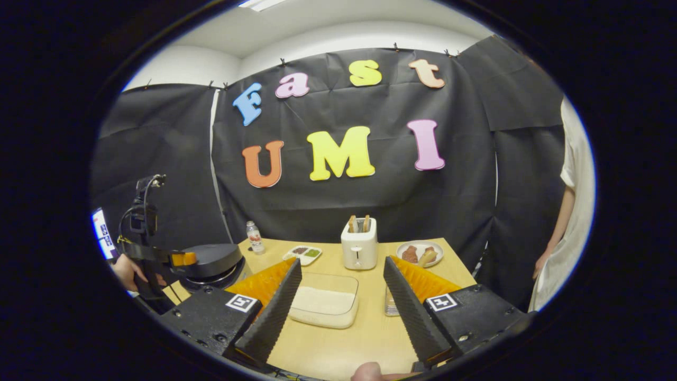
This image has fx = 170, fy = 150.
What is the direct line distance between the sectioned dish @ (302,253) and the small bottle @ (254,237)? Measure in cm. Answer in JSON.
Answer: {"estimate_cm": 24.7}
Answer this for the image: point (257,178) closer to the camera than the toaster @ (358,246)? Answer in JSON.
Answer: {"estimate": false}
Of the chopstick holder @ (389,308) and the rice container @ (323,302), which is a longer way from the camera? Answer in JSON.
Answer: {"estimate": "rice container"}
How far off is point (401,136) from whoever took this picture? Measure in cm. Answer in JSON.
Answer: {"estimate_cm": 80.8}
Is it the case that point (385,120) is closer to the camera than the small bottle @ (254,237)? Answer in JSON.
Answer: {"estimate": false}
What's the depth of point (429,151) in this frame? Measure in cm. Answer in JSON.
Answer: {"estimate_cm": 78.3}
